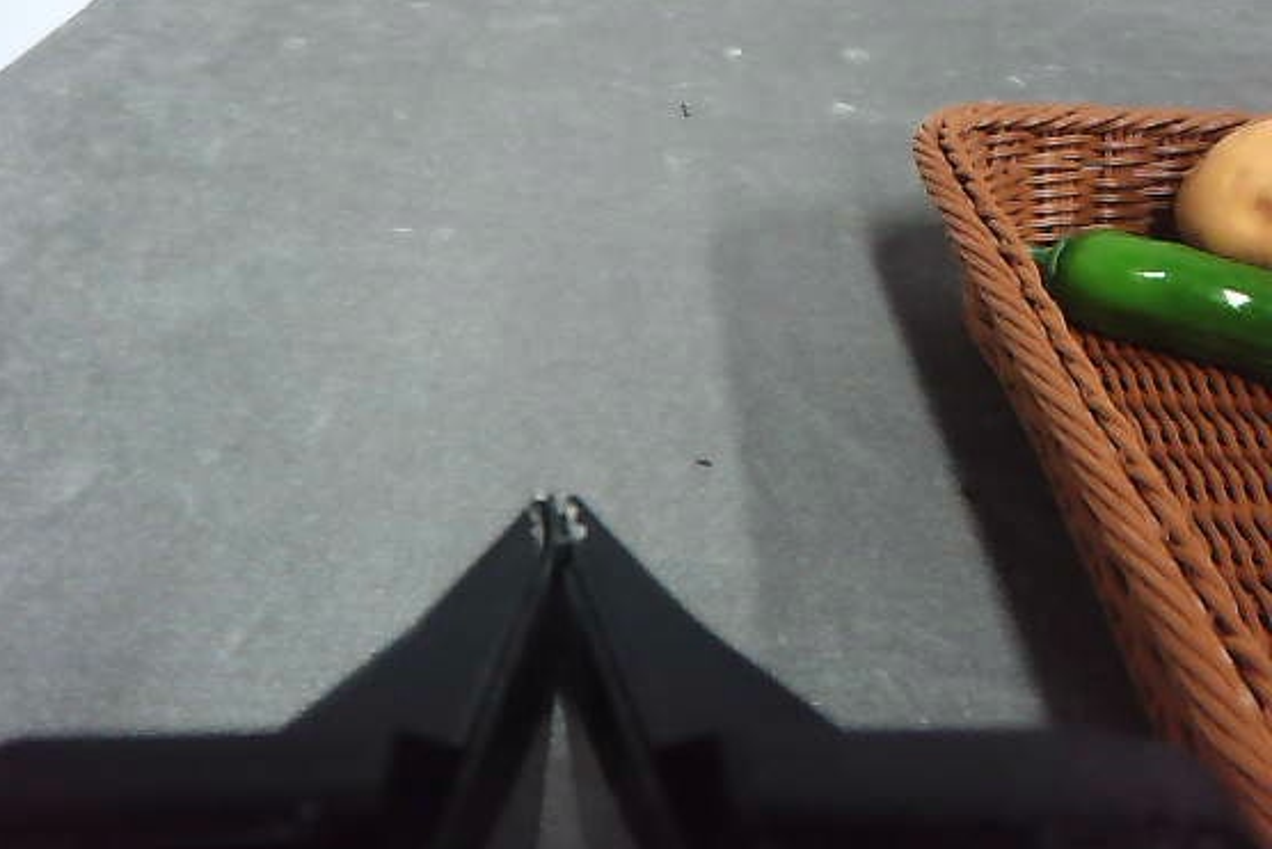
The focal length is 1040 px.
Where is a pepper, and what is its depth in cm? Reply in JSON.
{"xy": [1167, 296], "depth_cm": 31.0}
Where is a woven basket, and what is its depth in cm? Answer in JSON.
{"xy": [1131, 486], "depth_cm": 20.5}
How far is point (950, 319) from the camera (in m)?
0.36
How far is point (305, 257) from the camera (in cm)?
39.0
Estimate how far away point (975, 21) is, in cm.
60.6
